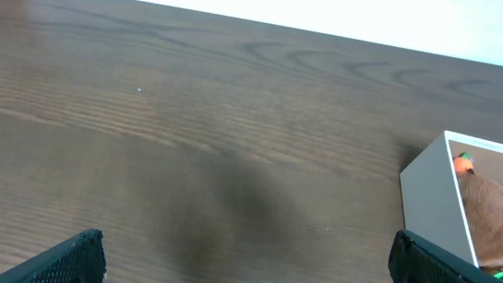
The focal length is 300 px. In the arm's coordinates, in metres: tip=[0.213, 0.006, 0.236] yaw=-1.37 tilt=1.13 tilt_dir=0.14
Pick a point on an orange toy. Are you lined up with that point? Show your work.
Orange toy: pixel (463, 161)
Spot straight below the gripper: below the picture
Error right in the picture ≈ 0.294 m
Error up in the picture ≈ 0.174 m
Picture right, in the arm's axes = (cos(yaw), sin(yaw)) = (cos(-1.37), sin(-1.37)) = (0.199, -0.980)
Picture up, in the arm's axes = (-sin(yaw), cos(yaw)) = (0.980, 0.199)
Move = error right × picture right + error up × picture up = 0.294 × (0.199, -0.980) + 0.174 × (0.980, 0.199) = (0.229, -0.253) m
Target = tip + move = (0.213, 0.006) + (0.229, -0.253) = (0.442, -0.247) m
Distance to move = √(0.229² + (-0.253)²) = 0.341 m
Lined up (within 0.02 m)? 0.341 ≥ 0.02, so no
